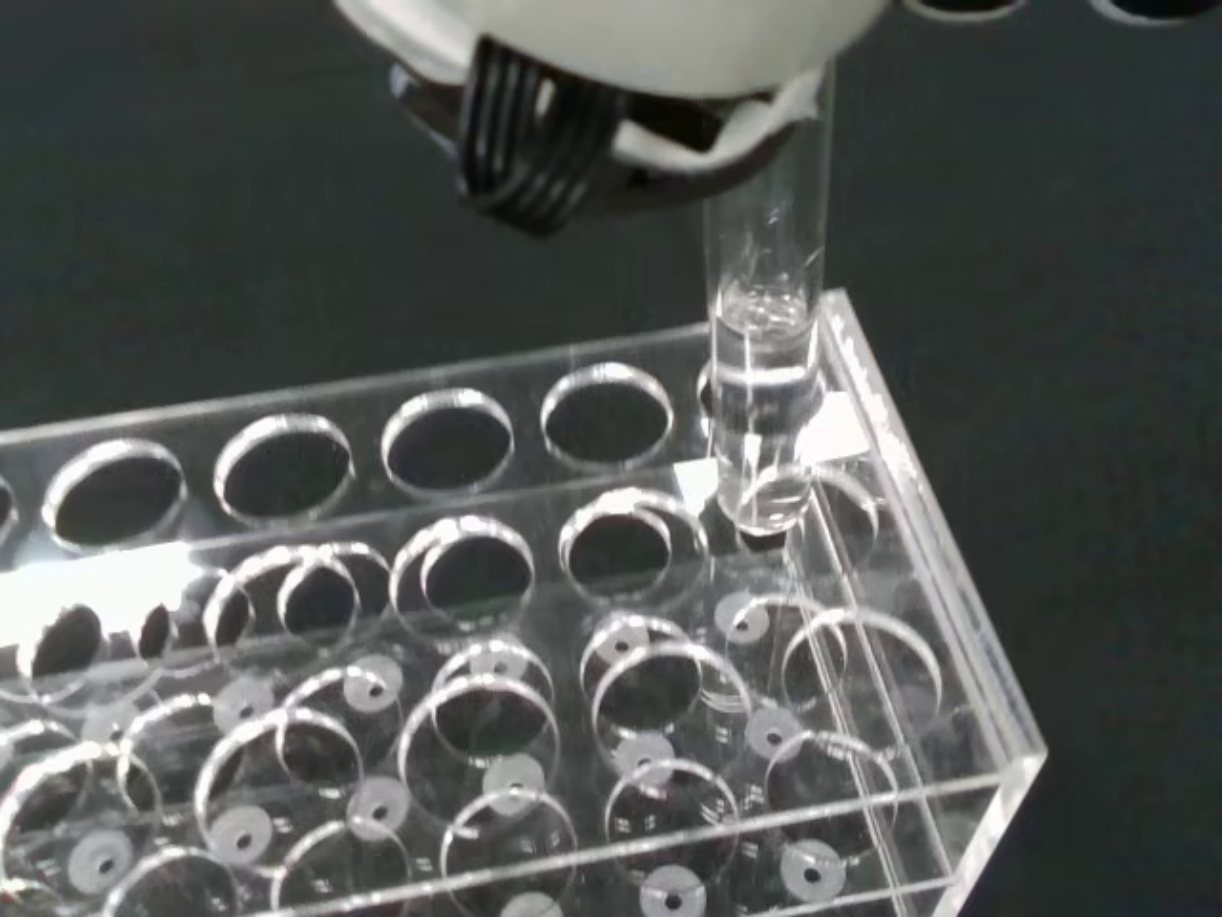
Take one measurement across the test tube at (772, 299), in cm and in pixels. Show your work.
True span ≈ 1.4 cm
Edge pixels: (709, 297), (816, 301)
Apparent span = sqrt((816 - 709)^2 + (301 - 297)^2) = 107 px
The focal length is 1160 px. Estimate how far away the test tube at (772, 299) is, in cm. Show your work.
Depth = focal length * true span / apparent span = 1160 * 1.4 / 107 = 15.2 cm
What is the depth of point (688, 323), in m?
0.286
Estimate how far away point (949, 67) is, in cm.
34.9
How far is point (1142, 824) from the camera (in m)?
0.207
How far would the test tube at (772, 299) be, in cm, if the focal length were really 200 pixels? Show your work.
Depth = focal length * true span / apparent span = 200 * 1.4 / 107 = 2.6 cm
